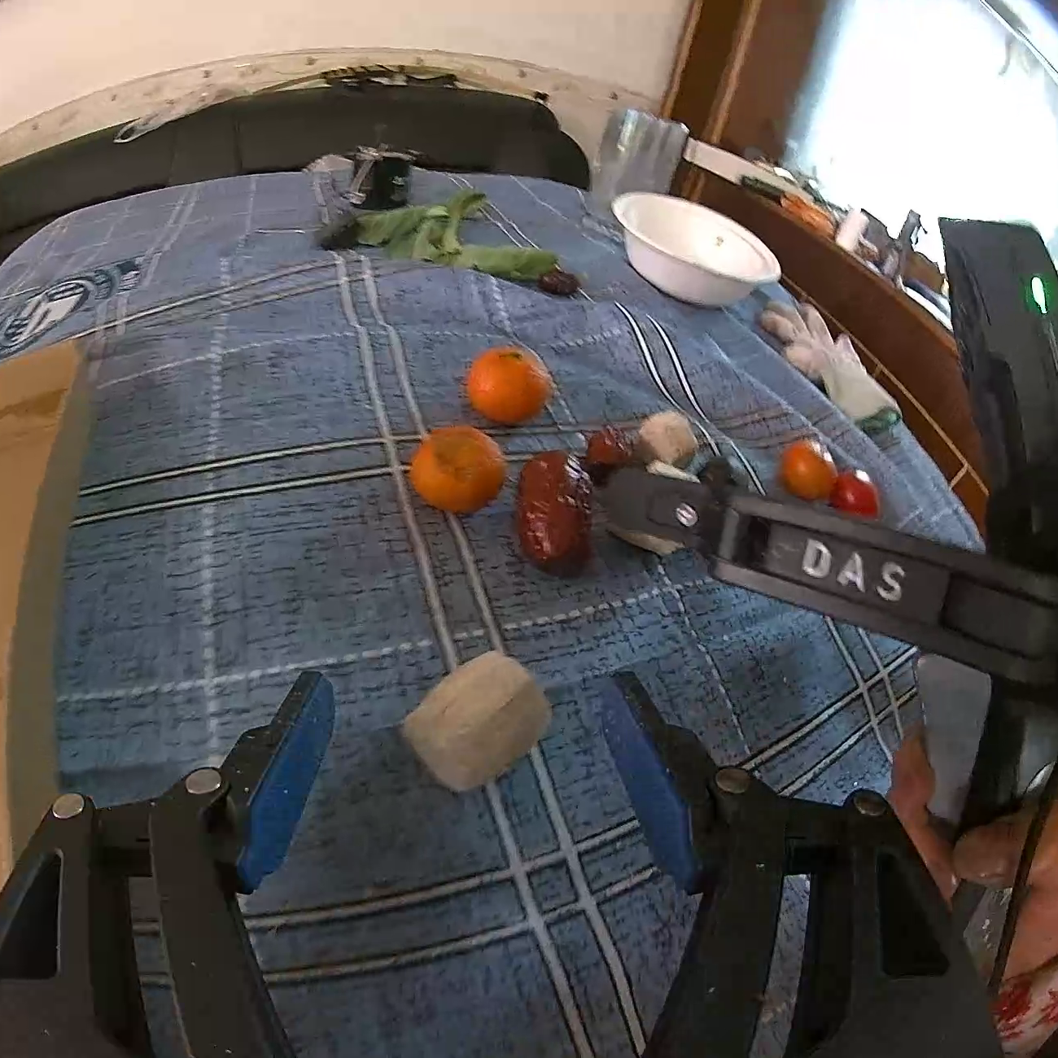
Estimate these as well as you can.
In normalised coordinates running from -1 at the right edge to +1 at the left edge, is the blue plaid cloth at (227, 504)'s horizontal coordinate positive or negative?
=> positive
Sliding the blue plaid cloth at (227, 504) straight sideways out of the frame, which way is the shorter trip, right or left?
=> left
